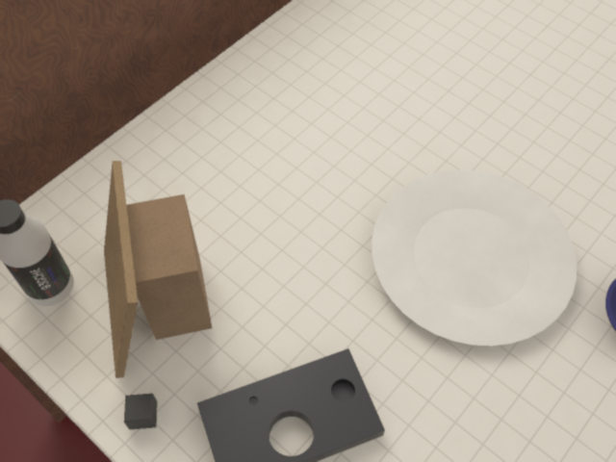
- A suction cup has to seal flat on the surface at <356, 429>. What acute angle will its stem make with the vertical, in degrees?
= 0
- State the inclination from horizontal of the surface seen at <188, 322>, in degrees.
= 90
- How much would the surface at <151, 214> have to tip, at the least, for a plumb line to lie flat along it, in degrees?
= 90
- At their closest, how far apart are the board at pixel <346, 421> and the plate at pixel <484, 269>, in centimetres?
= 7
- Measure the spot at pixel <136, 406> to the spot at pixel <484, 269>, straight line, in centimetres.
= 39
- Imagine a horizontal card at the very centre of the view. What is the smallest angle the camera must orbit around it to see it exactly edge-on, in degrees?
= 58
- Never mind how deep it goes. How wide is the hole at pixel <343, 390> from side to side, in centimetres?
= 2
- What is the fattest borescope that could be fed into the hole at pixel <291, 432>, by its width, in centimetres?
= 4
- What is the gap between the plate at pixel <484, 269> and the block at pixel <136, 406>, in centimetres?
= 26
